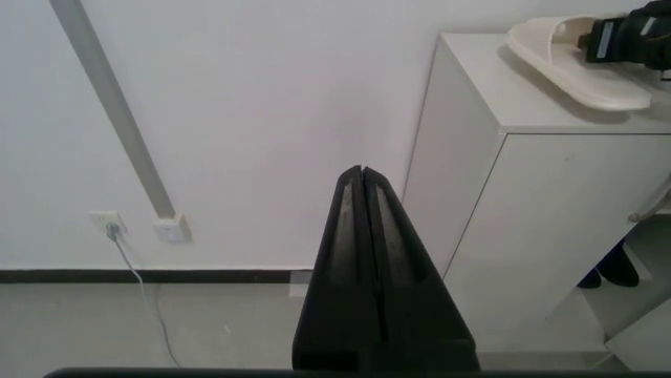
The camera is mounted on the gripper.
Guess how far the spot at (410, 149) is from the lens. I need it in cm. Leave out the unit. 68.0
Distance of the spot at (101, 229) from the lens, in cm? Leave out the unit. 83.7
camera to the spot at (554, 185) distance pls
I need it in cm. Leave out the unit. 37.2
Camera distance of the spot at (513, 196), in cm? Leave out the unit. 38.4
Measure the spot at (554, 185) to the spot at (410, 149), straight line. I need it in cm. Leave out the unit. 32.9
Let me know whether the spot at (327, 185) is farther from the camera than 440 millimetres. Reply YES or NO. YES
